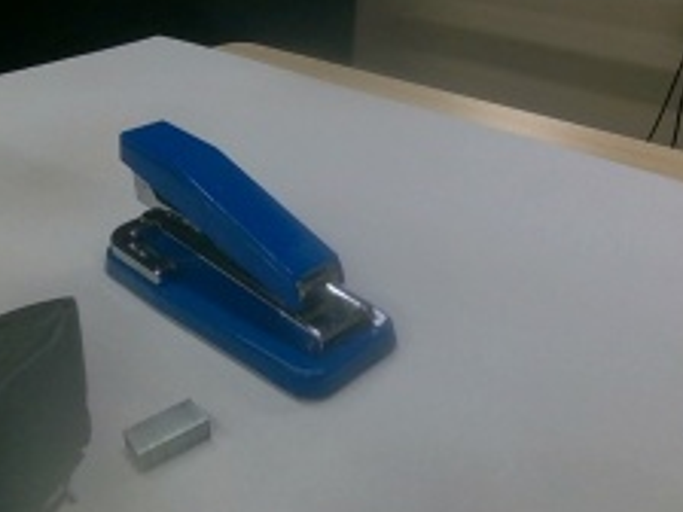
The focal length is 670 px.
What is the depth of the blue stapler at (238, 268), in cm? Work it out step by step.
Real size ~ 5.7 cm
Edges: (194, 331), (282, 206)
Size in the image = sqrt((282 - 194)**2 + (331 - 206)**2) = 153 px
Depth = focal length * real size / size in the image = 670 * 5.7 / 153 = 25.0 cm
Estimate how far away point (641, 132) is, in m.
1.412
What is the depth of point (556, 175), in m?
0.374
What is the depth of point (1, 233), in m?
0.325
